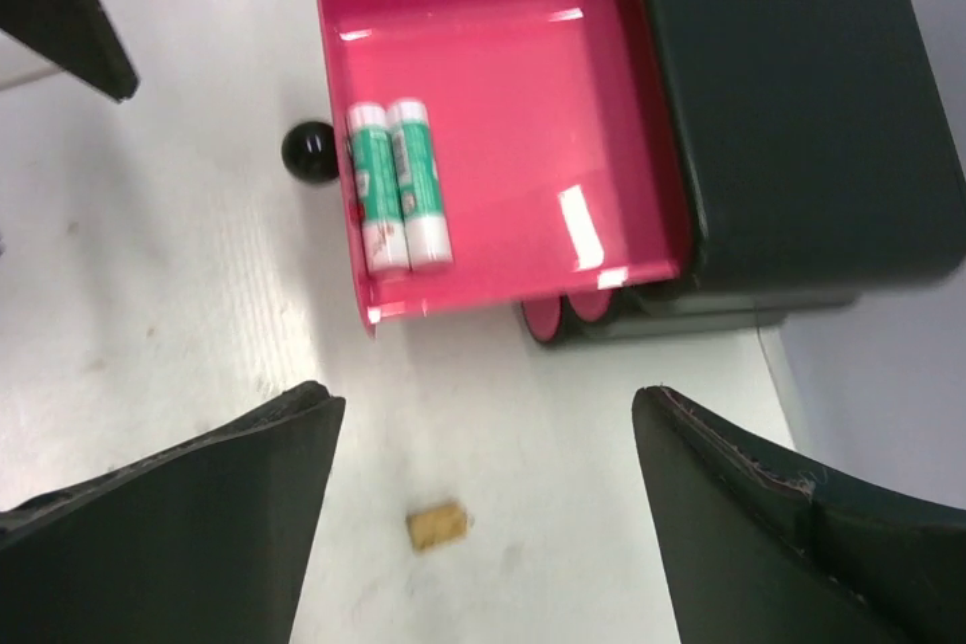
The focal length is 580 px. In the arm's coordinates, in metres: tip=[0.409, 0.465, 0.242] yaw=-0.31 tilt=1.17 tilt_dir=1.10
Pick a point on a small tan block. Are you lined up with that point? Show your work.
Small tan block: pixel (439, 526)
Going straight down, the gripper lands at: (363, 443)
Gap right in the image: about 0.045 m
Gap up in the image: about -0.049 m
Image right, in the arm's axes = (cos(yaw), sin(yaw)) = (cos(-0.31), sin(-0.31)) = (0.952, -0.305)
Image up, in the arm's axes = (-sin(yaw), cos(yaw)) = (0.305, 0.952)
Move = gap right * image right + gap up * image up = 0.045 * (0.952, -0.305) + (-0.049) * (0.305, 0.952) = (0.028, -0.060) m
New position = tip + move = (0.409, 0.465) + (0.028, -0.060) = (0.437, 0.405) m
Distance to move = sqrt(0.028^2 + (-0.060)^2) = 0.066 m
Lined up (within 0.02 m)? 0.066 >= 0.02, so no
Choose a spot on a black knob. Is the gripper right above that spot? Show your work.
Black knob: pixel (309, 141)
Going straight down, the gripper lands at: (363, 443)
Gap right in the image: about -0.047 m
Gap up in the image: about 0.125 m
Image right, in the arm's axes = (cos(yaw), sin(yaw)) = (cos(-0.31), sin(-0.31)) = (0.952, -0.305)
Image up, in the arm's axes = (-sin(yaw), cos(yaw)) = (0.305, 0.952)
Move = gap right * image right + gap up * image up = -0.047 * (0.952, -0.305) + 0.125 * (0.305, 0.952) = (-0.007, 0.133) m
New position = tip + move = (0.409, 0.465) + (-0.007, 0.133) = (0.402, 0.598) m
Distance to move = sqrt((-0.007)^2 + 0.133^2) = 0.133 m
Lined up (within 0.02 m)? 0.133 >= 0.02, so no
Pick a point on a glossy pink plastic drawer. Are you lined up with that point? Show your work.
Glossy pink plastic drawer: pixel (530, 73)
Going straight down, the gripper lands at: (363, 443)
Gap right in the image: about 0.055 m
Gap up in the image: about 0.176 m
Image right, in the arm's axes = (cos(yaw), sin(yaw)) = (cos(-0.31), sin(-0.31)) = (0.952, -0.305)
Image up, in the arm's axes = (-sin(yaw), cos(yaw)) = (0.305, 0.952)
Move = gap right * image right + gap up * image up = 0.055 * (0.952, -0.305) + 0.176 * (0.305, 0.952) = (0.106, 0.151) m
New position = tip + move = (0.409, 0.465) + (0.106, 0.151) = (0.515, 0.616) m
Distance to move = sqrt(0.106^2 + 0.151^2) = 0.184 m
Lined up (within 0.02 m)? 0.184 >= 0.02, so no
